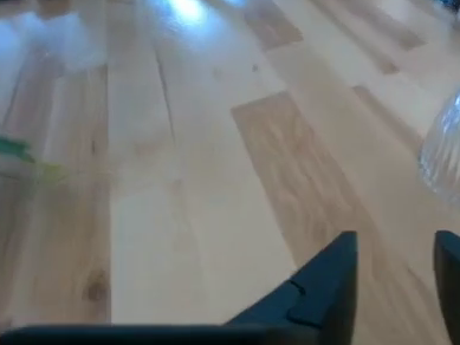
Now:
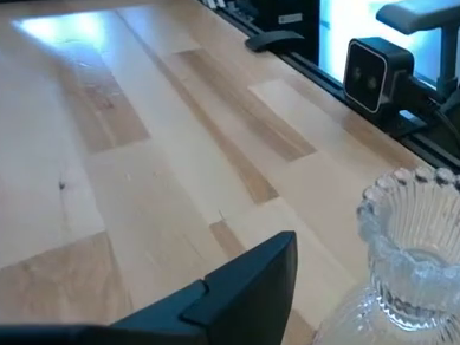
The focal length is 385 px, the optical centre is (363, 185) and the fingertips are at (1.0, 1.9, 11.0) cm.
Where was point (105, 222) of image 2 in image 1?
[286, 86]
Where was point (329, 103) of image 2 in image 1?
[438, 10]
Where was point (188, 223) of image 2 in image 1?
[338, 87]
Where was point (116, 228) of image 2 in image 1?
[294, 90]
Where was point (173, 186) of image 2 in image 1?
[325, 66]
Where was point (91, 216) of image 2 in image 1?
[276, 83]
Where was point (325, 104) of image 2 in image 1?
[435, 11]
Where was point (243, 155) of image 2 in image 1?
[372, 47]
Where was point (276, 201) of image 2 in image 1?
[398, 73]
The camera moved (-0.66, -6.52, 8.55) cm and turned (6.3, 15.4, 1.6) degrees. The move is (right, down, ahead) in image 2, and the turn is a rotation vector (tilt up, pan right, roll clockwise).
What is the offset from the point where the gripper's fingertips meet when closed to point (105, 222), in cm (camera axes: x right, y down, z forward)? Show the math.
Match in image 1: (286, 86)
Lens distortion: small
Without the rotation = (286, 86) rotated by (-6.3, -15.4, -1.6) degrees = (170, 127)
Parallax in y = 127 - 222 = -95 px
Pixels from centre = 127 - 185 = -58 px
Depth = (focal length × move down - pixels from centre × move ahead) / parallax = (385 × (-6.52) - (-58) × 8.55) / (-95) = (-2510.2 - (-495.9)) / (-95) = -2014.3 / (-95) = 21.2 cm
Right of the camera ≈ -14.4 cm
Down from the camera ≈ 2.1 cm
From the fingertips = (right, down, depth) - fingertips = (-14.4, 2.1, 21.2) - (1.0, 1.9, 11.0) = (-15.4, 0.2, 10.2) cm
If I closed now, would that point be between the fingertips? no
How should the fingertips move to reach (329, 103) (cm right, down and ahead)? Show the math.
Match in image 1: (438, 10)
Lens distortion: small
Without the rotation = (438, 10) rotated by (-6.3, -15.4, -1.6) degrees = (328, 60)
Parallax in y = 60 - 103 = -43 px
Pixels from centre = 60 - 185 = -125 px
Depth = (focal length × move down - pixels from centre × move ahead) / parallax = (385 × (-6.52) - (-125) × 8.55) / (-43) = (-2510.2 - (-1068.75)) / (-43) = -1441.45 / (-43) = 33.5 cm
Right of the camera = (x - centre x) × depth / focal length = (329 - 363) × 33.5 / 385 = -3.0 cm
Down from the camera = (y - centre y) × depth / focal length = (103 - 185) × 33.5 / 385 = -7.1 cm
From the fingertips = (right, down, depth) - fingertips = (-3.0, -7.1, 33.5) - (1.0, 1.9, 11.0) = (-4.0, -9.0, 22.5) cm
If I closed now, would that point be between the fingertips? no
